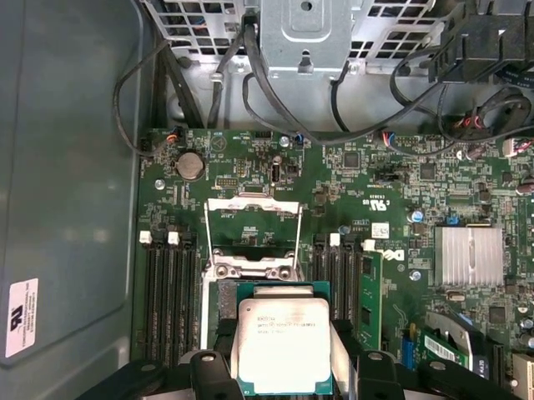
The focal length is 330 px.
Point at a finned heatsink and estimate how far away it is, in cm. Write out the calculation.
Location: (467, 255)
Edges: (435, 257), (502, 257)
Apparent span = 502 − 435 = 67 px
Real span ≈ 4.5 cm
Distance = focal length × real span ÷ apparent span = 330 × 4.5 ÷ 67 = 22.2 cm
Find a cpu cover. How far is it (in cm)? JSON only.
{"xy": [251, 202], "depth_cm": 24.7}
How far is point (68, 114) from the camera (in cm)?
16.8
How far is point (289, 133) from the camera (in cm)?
25.3
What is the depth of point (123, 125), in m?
0.23
